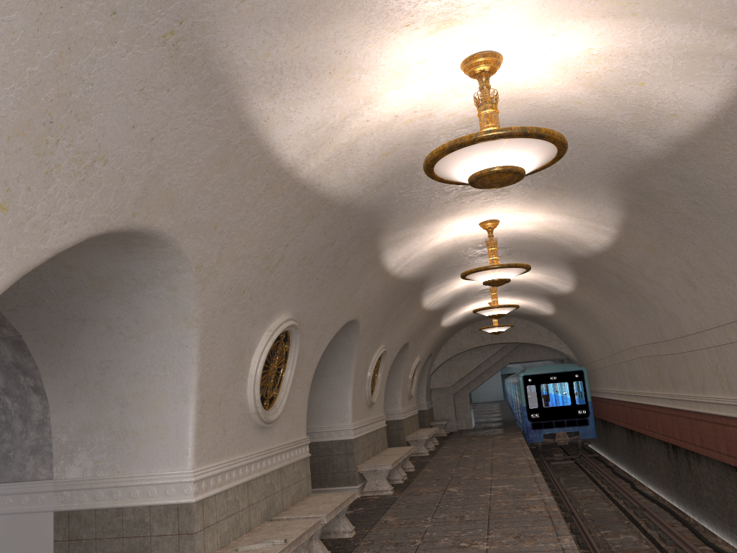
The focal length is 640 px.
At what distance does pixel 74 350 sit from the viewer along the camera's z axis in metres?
5.36

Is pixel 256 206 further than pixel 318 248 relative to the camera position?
No

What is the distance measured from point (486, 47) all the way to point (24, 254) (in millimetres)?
3210

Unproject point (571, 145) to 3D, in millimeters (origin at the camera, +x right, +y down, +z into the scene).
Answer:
(1973, -1279, 6215)

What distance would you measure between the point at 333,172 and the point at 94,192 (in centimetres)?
248

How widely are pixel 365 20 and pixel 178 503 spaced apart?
3.98 m

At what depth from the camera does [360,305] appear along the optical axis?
9.64 meters

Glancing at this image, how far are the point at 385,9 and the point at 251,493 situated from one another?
187 inches

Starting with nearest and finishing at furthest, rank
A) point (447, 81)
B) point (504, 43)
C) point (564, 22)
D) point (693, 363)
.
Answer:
point (564, 22)
point (504, 43)
point (447, 81)
point (693, 363)

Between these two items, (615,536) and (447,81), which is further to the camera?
(615,536)

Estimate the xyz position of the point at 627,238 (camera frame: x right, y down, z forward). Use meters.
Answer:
(3.47, -0.50, 8.53)

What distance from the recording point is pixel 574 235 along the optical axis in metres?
9.57

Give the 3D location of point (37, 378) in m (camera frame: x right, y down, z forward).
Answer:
(-2.87, 0.88, 5.52)

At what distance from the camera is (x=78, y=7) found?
2.65 m

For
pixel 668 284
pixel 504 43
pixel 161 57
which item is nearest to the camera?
pixel 161 57

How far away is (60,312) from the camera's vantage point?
5115 millimetres

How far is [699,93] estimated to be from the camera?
181 inches

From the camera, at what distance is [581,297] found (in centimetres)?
1401

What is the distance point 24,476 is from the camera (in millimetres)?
5558

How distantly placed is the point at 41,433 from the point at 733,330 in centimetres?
766

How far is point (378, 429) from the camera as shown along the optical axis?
44.0ft

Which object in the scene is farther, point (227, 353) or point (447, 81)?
point (227, 353)

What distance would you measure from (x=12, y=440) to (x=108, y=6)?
4.37m
